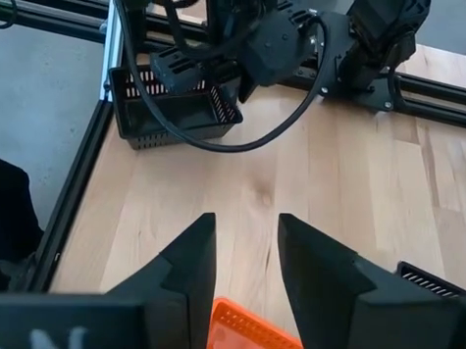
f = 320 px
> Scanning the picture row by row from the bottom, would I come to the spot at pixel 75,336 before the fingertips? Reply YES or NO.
YES.
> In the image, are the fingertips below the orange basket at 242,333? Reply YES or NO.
NO.
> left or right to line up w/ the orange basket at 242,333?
Right, that's it.
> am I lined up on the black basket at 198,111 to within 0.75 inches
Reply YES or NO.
NO
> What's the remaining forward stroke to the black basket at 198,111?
377 millimetres ahead.
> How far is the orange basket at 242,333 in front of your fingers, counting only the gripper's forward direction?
The orange basket at 242,333: 154 millimetres.
